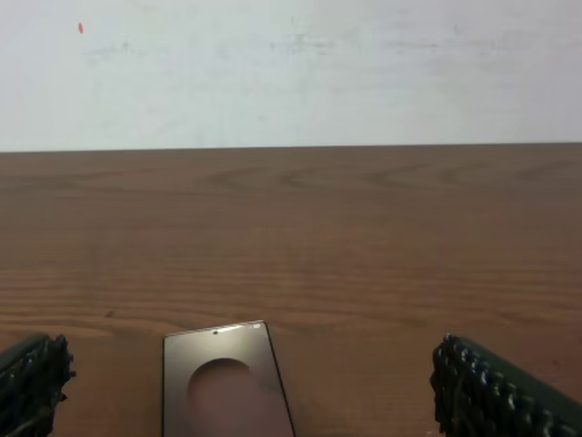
[request] In the wrist camera, up or down from the end effector centerline, how far is the phone seen at (224,398)? Reply in plain English.
[reply] To line the gripper up with the phone seen at (224,398) in its own frame, it must move 15.6 cm down.
[request] Which side of the fingers is the phone seen at (224,398) on, and how far over? Reply in plain English.
[reply] The lateral offset of the phone seen at (224,398) from the gripper fingertips is 1.7 cm left.
[request] Along the gripper's pointing direction, would the phone seen at (224,398) lie beyond a 7.1 cm advance? (yes/no)
[reply] yes
